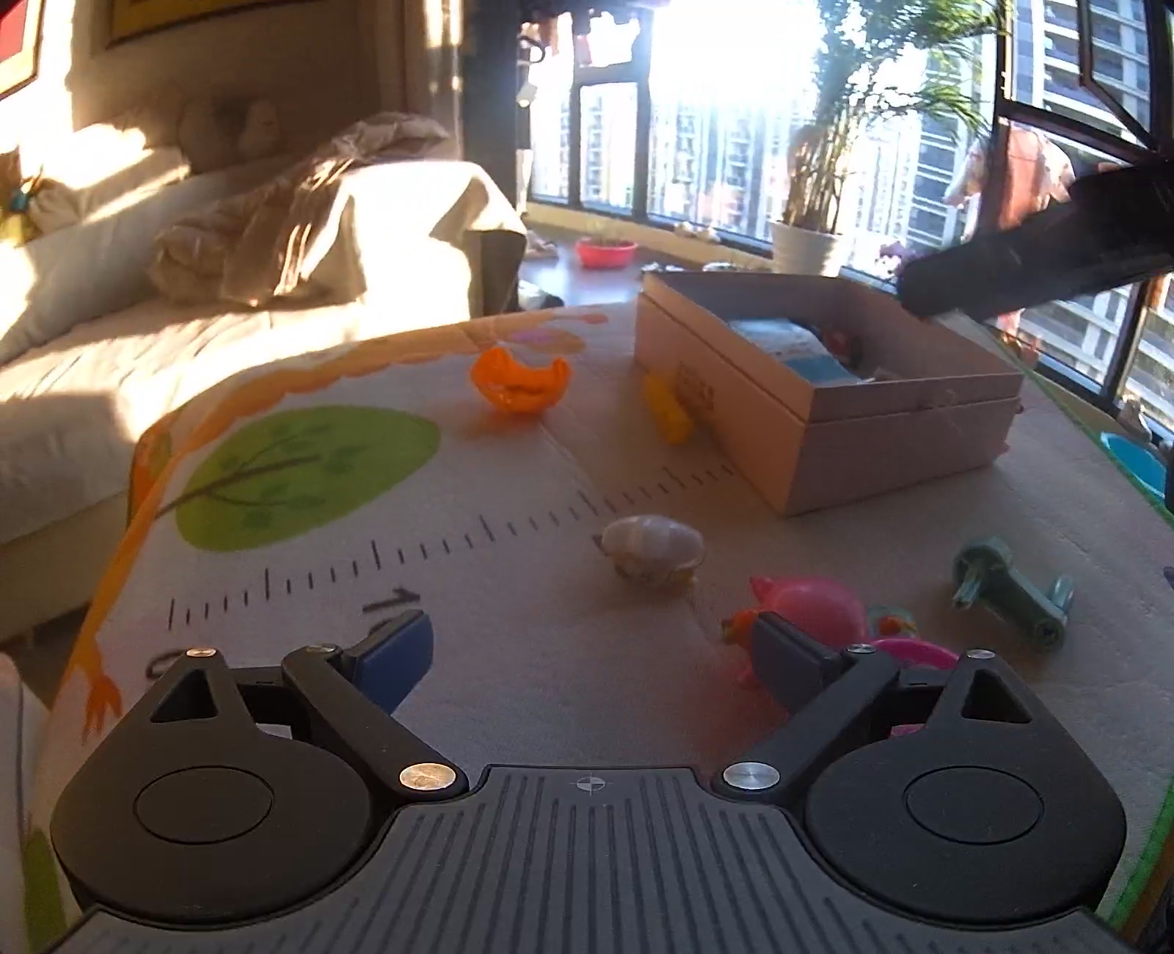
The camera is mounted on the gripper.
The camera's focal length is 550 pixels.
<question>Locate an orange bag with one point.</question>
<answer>Can't see any orange bag</answer>
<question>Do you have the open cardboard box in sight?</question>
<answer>Yes</answer>
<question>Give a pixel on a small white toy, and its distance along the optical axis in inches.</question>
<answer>(650, 547), 8.2in</answer>
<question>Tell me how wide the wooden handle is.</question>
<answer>No wooden handle in view</answer>
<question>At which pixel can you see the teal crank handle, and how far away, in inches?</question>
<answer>(1016, 590), 7.1in</answer>
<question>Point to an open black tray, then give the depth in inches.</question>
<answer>Not in this picture</answer>
